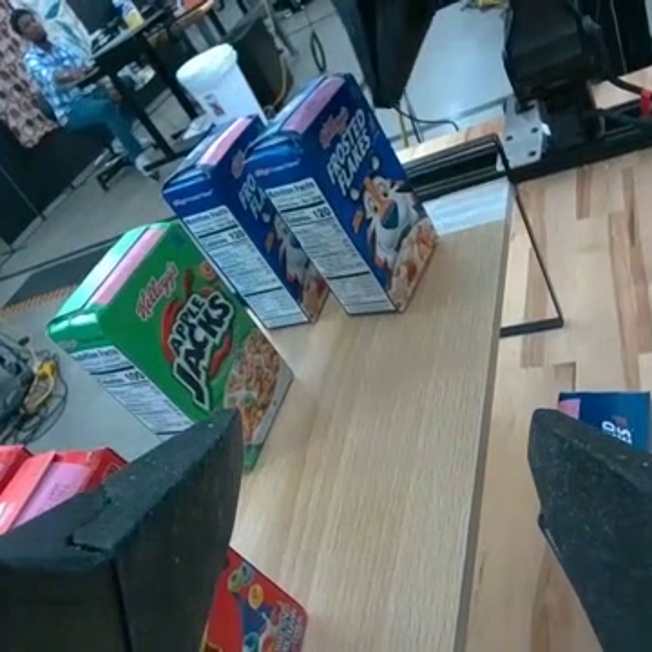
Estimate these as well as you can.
Relative to the camera, the red cereal box @ column 259, row 618 sits at a depth of 21.5 cm.
Width-wise, the green cereal box @ column 158, row 332 comes in at 7.9 cm.
The length of the blue box @ column 323, row 163 is about 12.7 cm.
In real life, the green cereal box @ column 158, row 332 is about 12.6 cm long.
